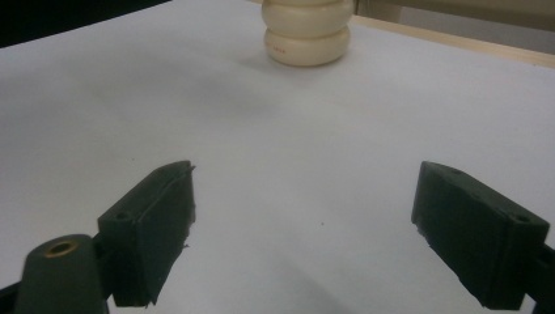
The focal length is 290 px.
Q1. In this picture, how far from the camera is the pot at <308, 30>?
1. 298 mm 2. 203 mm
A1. 1. 298 mm

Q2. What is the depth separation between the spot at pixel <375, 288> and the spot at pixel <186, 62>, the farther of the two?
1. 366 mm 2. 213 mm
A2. 2. 213 mm

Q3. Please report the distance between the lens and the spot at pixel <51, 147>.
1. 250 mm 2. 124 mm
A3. 1. 250 mm

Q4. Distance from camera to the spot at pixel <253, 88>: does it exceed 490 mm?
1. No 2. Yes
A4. 1. No

